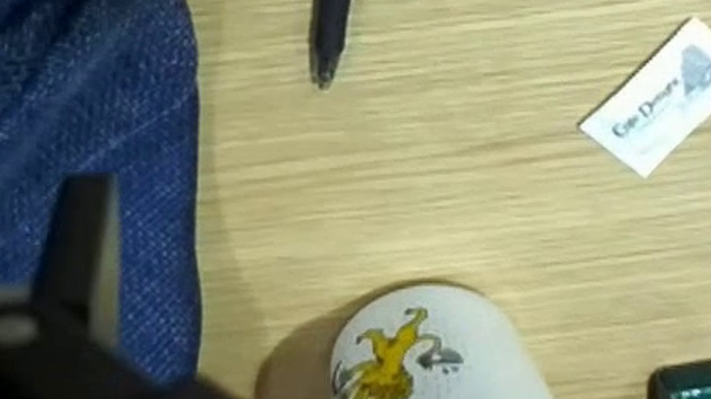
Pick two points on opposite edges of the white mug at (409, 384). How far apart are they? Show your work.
Physical size ~ 8.1 cm
Opposite edges: (331, 389), (542, 376)
Size in the image = sqrt((542 - 331)**2 + (389 - 376)**2) = 211 px
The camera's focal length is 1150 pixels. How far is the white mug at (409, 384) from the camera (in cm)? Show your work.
Distance from the camera = focal length * physical size / size in the image = 1150 * 8.1 / 211 = 44.1 cm
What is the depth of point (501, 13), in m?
0.410
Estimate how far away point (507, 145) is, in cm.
44.0
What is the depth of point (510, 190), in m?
0.451
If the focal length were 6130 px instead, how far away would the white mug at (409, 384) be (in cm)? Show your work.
Distance from the camera = focal length * physical size / size in the image = 6130 * 8.1 / 211 = 235.3 cm
